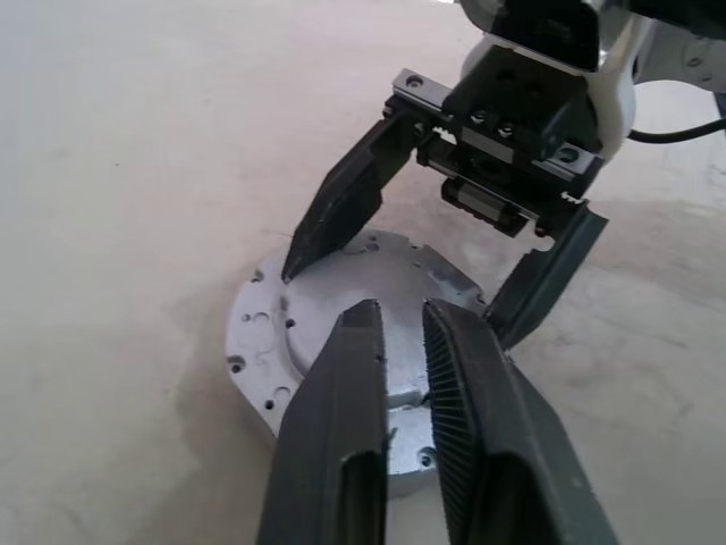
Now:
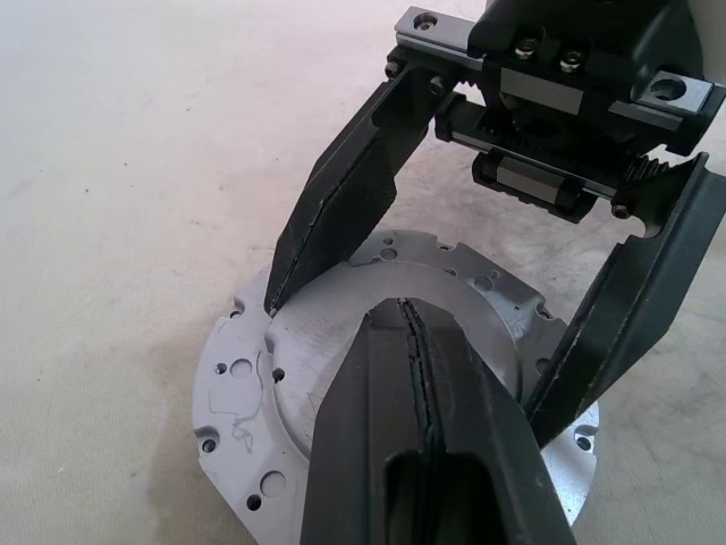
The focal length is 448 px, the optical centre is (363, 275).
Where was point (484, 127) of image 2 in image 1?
[452, 160]
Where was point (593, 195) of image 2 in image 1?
[525, 218]
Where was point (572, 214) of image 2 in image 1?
[510, 230]
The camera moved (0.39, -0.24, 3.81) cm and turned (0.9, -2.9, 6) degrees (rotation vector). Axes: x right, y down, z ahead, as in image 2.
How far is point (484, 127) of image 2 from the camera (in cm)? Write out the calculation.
Same point in image 1: (452, 160)
Lens distortion: small
With the camera's turn undone = (452, 160) rotated by (-0.9, 2.9, -6) degrees = (463, 156)
Parallax in y = 156 - 127 = 29 px
Pixels from centre = 156 - 275 = -119 px
Depth = (focal length · move down - pixels from centre · move ahead) / parallax = (448 · (-0.24) - (-119) · 3.81) / 29 = (-107.52 - (-453.39)) / 29 = 345.87 / 29 = 11.9 cm
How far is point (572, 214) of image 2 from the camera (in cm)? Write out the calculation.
Same point in image 1: (510, 230)
Lens distortion: small
With the camera's turn undone = (510, 230) rotated by (-0.9, 2.9, -6) degrees = (530, 220)
Parallax in x = 530 - 572 = -42 px
Pixels from centre = 530 - 363 = 167 px
Depth = (focal length · move right - pixels from centre · move ahead) / parallax = (448 · 0.39 - 167 · 3.81) / (-42) = (174.72 - 636.27) / (-42) = -461.55 / (-42) = 11.0 cm
